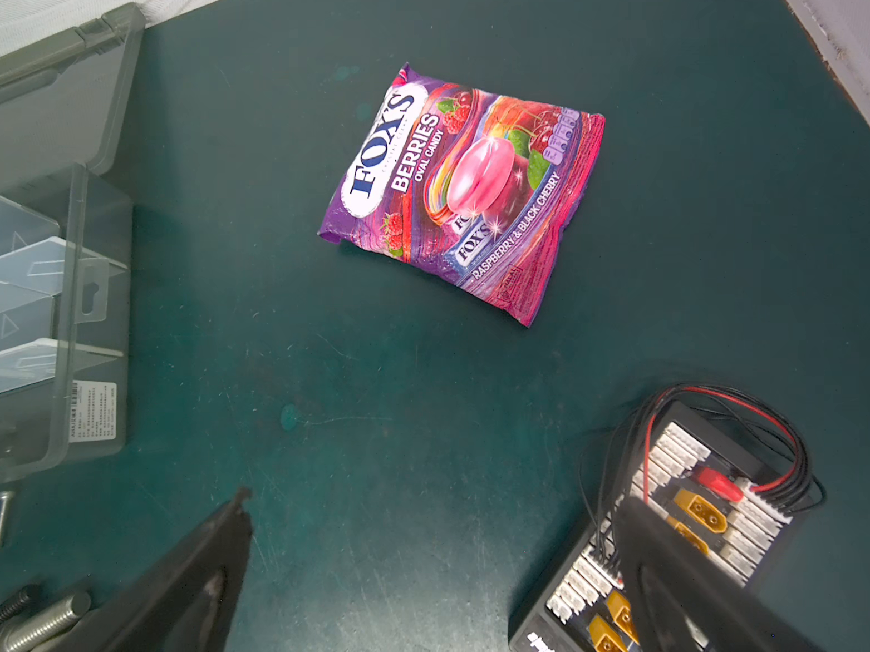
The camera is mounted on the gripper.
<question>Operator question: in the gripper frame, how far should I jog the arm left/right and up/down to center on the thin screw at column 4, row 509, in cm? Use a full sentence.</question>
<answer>To center the thin screw at column 4, row 509 on the tool axis, the gripper moves 29.3 cm to the left and 14.5 cm down.</answer>
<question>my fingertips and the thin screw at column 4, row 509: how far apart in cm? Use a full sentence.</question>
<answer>The gap between the jaw tips and the thin screw at column 4, row 509 is about 34.6 cm.</answer>
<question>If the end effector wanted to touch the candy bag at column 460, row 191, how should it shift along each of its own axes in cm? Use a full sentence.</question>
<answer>Along the gripper's own axes, the candy bag is offset from the fingertips by 2.0 cm to the right, 4.4 cm up and 17.0 cm forward.</answer>
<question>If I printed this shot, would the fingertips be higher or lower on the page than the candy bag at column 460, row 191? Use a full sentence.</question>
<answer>The fingertips are lower in the shot.</answer>
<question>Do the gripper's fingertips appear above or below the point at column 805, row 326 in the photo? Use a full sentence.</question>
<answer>The gripper's fingertips appear below the point at column 805, row 326 in the photo.</answer>
